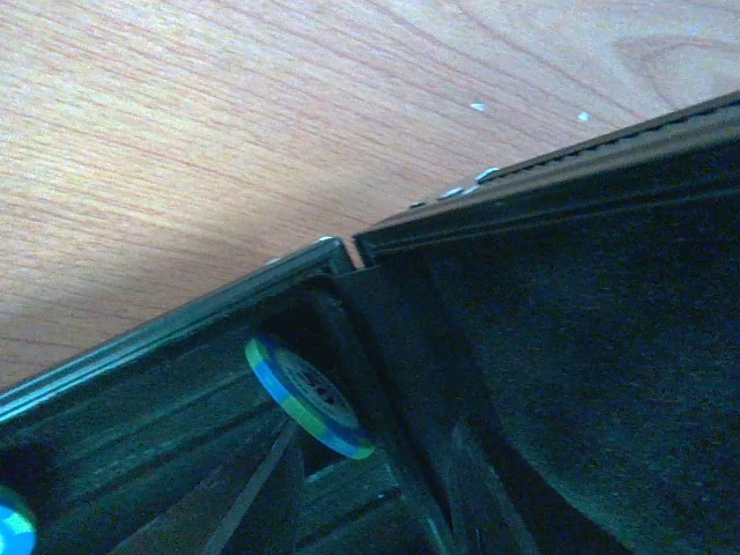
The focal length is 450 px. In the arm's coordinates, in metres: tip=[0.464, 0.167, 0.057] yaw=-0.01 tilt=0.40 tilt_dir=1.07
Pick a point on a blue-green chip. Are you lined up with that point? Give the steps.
Blue-green chip: at (306, 399)
Where the gripper would land: (365, 414)
Gap right in the picture ≈ -0.014 m
Gap up in the picture ≈ 0.005 m
Picture right, in the arm's axes = (cos(yaw), sin(yaw)) = (cos(-0.01), sin(-0.01)) = (1.000, -0.010)
Picture up, in the arm's axes = (-sin(yaw), cos(yaw)) = (0.010, 1.000)
Move = gap right × picture right + gap up × picture up = -0.014 × (1.000, -0.010) + 0.005 × (0.010, 1.000) = (-0.014, 0.005) m
Target = tip + move = (0.464, 0.167) + (-0.014, 0.005) = (0.450, 0.172) m
Length of the move = √((-0.014)² + 0.005²) = 0.015 m
Lined up (within 0.02 m)? 0.015 < 0.02, so yes
